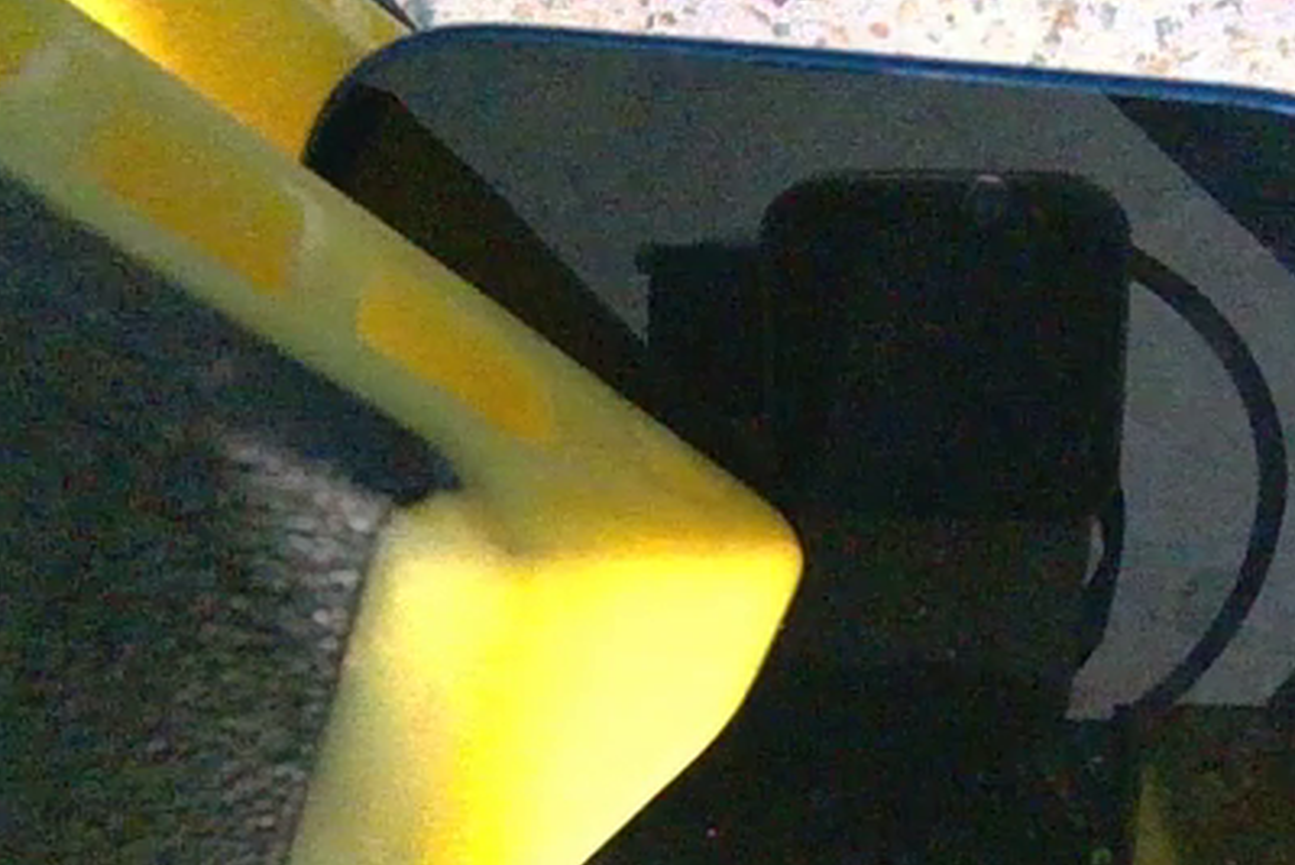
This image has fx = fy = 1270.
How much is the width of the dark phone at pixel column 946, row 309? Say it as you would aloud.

two centimetres

